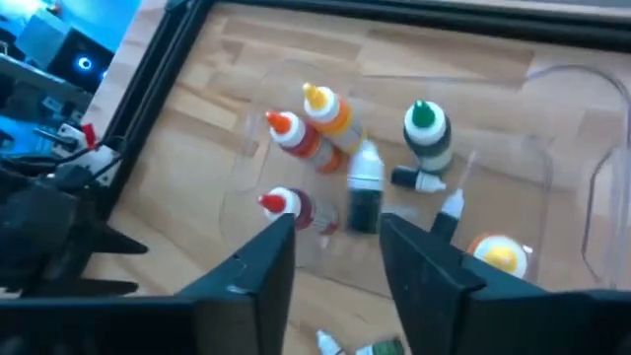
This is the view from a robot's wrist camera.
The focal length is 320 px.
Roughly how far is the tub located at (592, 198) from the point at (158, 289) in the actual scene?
472 millimeters.
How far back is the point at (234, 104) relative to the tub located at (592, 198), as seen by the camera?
183 millimeters.
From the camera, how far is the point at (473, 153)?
300 millimeters.
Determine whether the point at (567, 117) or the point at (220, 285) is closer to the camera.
The point at (220, 285).
